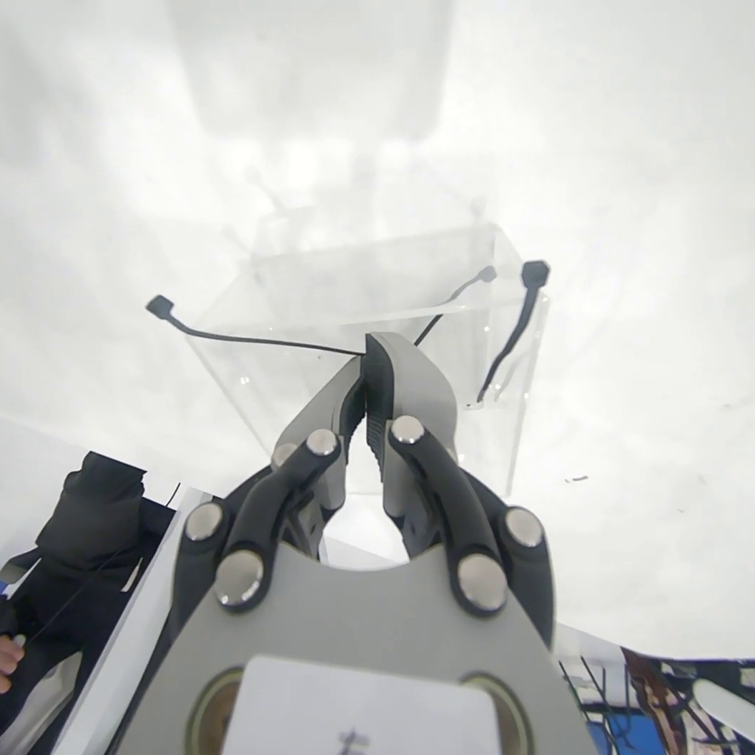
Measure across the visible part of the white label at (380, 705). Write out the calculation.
Real size ≈ 3.7 cm
Endpoints: (234, 705), (494, 705)
Size in pixels = 494 − 234 = 260 px
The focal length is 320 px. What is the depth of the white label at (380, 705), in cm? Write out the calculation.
Depth = focal length × real size / size in pixels = 320 × 3.7 / 260 = 4.6 cm
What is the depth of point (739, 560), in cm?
23.0
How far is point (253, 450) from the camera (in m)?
0.204
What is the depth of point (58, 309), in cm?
14.2
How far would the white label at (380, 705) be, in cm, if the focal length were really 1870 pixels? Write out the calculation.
Depth = focal length × real size / size in pixels = 1870 × 3.7 / 260 = 26.6 cm
